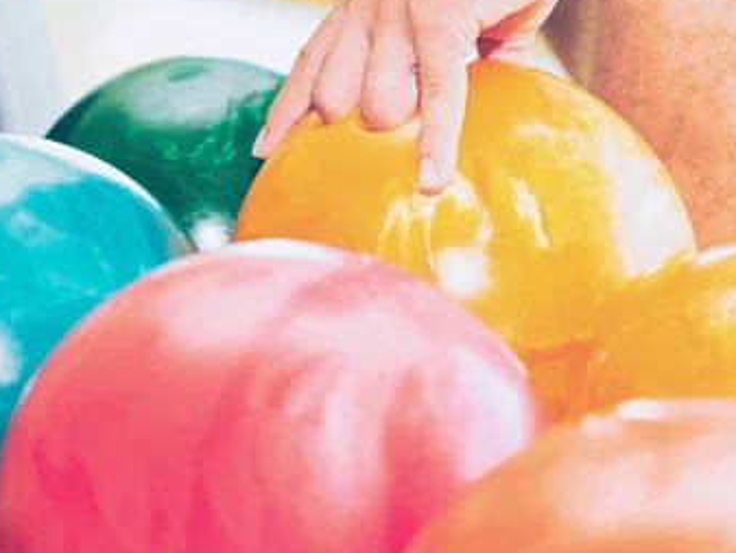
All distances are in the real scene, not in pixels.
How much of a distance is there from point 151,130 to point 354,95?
223mm

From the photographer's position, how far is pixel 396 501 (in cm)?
57

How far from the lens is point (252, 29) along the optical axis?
133 inches

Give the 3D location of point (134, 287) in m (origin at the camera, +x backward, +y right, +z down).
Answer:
(-0.66, -0.11, 0.01)

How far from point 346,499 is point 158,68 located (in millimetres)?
661

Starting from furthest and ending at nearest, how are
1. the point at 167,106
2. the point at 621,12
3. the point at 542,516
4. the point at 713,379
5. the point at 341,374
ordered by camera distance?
the point at 621,12
the point at 167,106
the point at 713,379
the point at 341,374
the point at 542,516

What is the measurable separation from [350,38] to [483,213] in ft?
0.58

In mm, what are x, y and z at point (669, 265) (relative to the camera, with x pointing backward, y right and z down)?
(-894, 192, -7)

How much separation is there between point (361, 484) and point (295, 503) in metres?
0.03

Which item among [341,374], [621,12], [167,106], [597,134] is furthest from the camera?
[621,12]

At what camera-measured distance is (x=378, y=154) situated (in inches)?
34.7

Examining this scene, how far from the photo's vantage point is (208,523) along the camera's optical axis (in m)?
0.57

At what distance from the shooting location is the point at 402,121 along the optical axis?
0.89 metres

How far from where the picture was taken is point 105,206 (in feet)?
2.86

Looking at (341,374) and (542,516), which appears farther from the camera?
(341,374)

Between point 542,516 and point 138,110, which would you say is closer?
point 542,516

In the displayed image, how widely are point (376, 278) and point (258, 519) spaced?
0.15m

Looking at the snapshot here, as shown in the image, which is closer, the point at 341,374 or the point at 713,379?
the point at 341,374

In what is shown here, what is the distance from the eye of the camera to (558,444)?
52cm

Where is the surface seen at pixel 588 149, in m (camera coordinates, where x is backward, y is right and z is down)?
(-0.89, 0.14, -0.08)

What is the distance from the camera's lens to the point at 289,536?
556 millimetres

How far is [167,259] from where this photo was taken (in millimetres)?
883

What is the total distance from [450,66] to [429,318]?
29 centimetres
